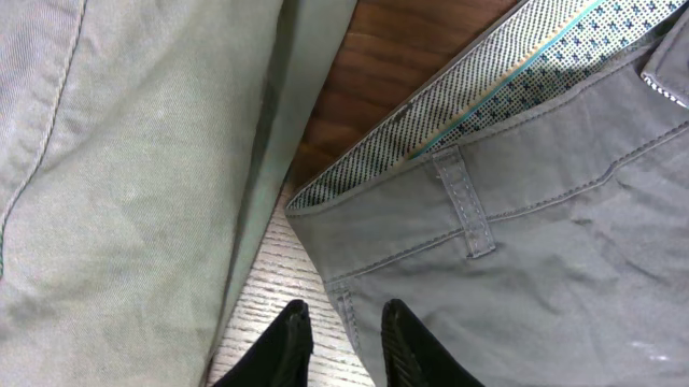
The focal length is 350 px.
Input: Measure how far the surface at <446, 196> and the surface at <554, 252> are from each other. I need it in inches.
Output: Around 2.1 in.
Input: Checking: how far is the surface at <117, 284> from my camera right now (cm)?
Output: About 11.7 cm from the camera.
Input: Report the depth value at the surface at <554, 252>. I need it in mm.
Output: Its depth is about 152 mm.
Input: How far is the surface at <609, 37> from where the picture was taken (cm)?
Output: 15.5 cm.
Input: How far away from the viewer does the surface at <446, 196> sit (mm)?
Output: 149 mm.
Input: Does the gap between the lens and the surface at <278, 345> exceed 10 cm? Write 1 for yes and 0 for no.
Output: 0
